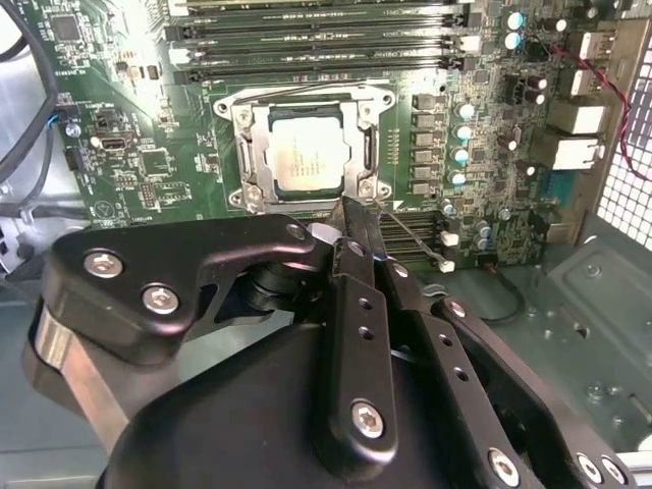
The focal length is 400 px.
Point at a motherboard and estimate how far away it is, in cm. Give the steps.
Location: (433, 111)
Edges: (61, 133), (599, 133)
Size in pixels = 599 - 61 = 538 px
Actual size ≈ 30.8 cm
Distance from the camera = focal length × actual size / size in pixels = 400 × 30.8 / 538 = 22.9 cm
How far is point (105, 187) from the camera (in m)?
0.25
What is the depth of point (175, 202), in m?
0.26
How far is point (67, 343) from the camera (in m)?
0.07
